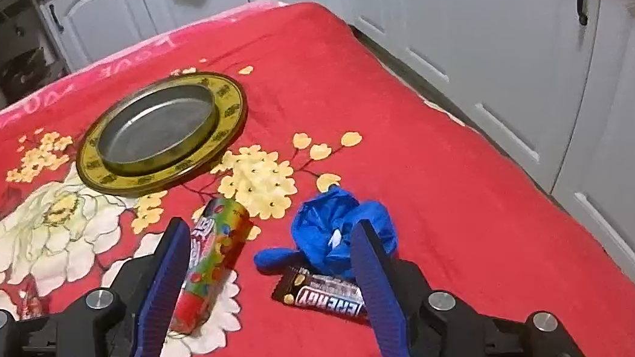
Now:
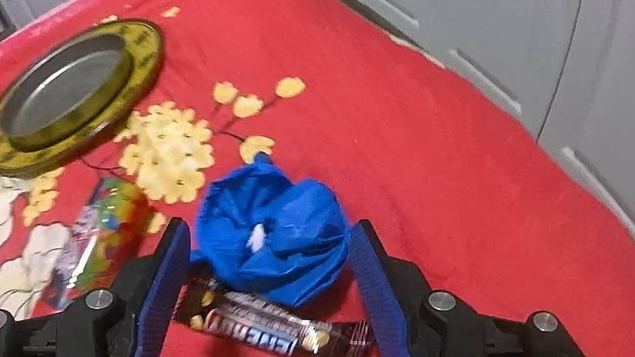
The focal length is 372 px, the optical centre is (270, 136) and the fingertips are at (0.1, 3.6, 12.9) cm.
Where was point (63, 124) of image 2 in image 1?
[165, 157]
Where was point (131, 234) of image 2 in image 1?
[236, 238]
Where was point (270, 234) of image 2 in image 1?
[347, 235]
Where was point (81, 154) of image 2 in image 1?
[182, 181]
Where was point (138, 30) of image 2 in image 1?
[219, 83]
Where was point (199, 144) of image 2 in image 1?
[284, 177]
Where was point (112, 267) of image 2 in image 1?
[224, 261]
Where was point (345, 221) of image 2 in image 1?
[393, 226]
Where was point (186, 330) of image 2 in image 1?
[280, 306]
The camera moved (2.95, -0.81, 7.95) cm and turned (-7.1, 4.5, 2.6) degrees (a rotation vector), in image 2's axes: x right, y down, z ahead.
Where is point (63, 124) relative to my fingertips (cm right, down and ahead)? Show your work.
Match in image 1: (165, 157)
Lens distortion: too large to triangulate
Depth ≈ 24.0 cm
Right of the camera ≈ -15.0 cm
Down from the camera ≈ -0.9 cm
From the fingertips = (right, down, depth) − fingertips = (-15.0, -0.9, 24.0) − (0.1, 3.6, 12.9) = (-15.1, -4.5, 11.1) cm
Between the fingers? no
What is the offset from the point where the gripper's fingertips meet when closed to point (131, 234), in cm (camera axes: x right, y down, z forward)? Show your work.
Match in image 1: (236, 238)
Lens distortion: too large to triangulate
Depth ≈ 17.1 cm
Right of the camera ≈ -6.9 cm
Down from the camera ≈ 4.8 cm
From the fingertips = (right, down, depth) − fingertips = (-6.9, 4.8, 17.1) − (0.1, 3.6, 12.9) = (-7.0, 1.2, 4.2) cm
Between the fingers? no
